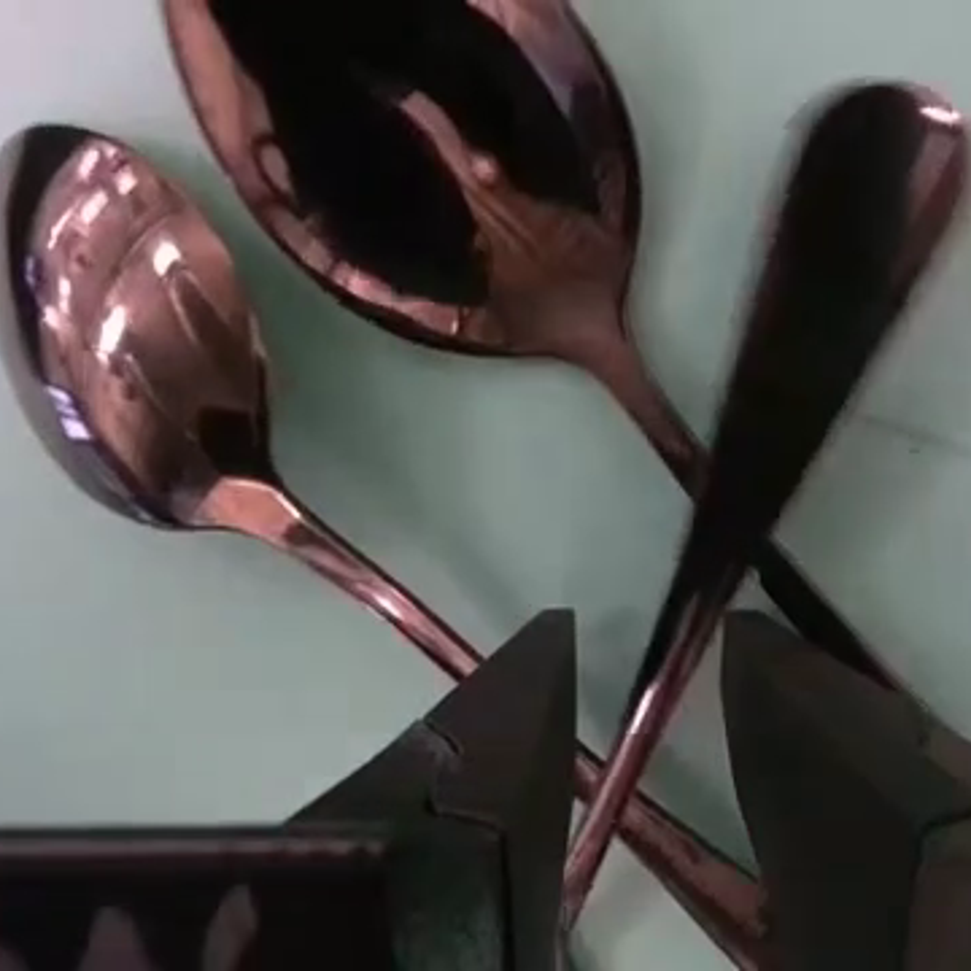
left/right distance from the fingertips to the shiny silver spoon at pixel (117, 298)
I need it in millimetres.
60 mm left.
